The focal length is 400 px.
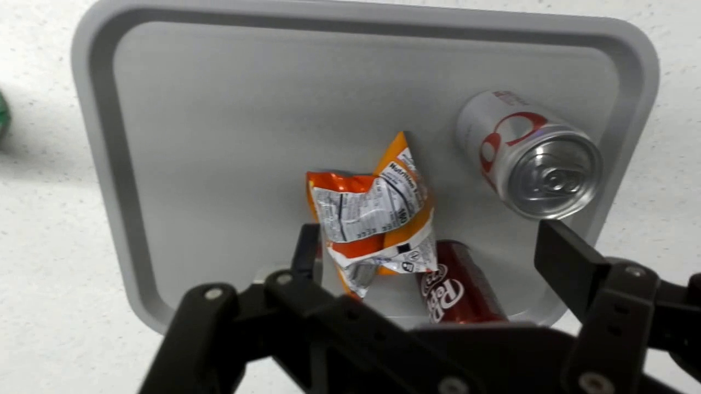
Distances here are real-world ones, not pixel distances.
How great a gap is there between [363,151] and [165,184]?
0.535 feet

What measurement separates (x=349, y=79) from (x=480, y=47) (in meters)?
0.097

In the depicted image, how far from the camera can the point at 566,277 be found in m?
0.138

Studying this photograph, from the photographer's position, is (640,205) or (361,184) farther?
(640,205)

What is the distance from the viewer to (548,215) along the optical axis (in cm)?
23.2

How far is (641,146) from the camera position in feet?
1.102

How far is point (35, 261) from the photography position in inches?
13.84

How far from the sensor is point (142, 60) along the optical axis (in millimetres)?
280

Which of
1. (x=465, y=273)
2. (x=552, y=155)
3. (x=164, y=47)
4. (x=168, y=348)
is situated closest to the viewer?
(x=168, y=348)

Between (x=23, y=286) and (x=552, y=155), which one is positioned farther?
(x=23, y=286)

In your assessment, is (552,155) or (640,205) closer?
(552,155)

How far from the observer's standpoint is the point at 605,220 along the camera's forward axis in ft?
1.146

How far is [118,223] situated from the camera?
32.1 cm

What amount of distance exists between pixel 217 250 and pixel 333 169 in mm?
130

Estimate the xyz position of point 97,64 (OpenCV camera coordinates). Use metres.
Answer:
(-0.174, -0.087, 0.271)

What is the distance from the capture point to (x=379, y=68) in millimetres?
292

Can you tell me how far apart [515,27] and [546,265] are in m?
0.186

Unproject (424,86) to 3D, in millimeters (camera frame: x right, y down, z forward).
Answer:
(52, -80, 300)

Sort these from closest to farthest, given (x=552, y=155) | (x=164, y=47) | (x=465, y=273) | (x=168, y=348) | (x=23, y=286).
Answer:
(x=168, y=348), (x=552, y=155), (x=164, y=47), (x=465, y=273), (x=23, y=286)

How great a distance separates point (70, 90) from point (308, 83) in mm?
171

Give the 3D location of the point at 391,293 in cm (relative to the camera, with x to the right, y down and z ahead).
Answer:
(3.7, 9.9, 39.2)

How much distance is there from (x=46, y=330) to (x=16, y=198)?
0.480 feet

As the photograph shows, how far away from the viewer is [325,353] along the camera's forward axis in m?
0.091
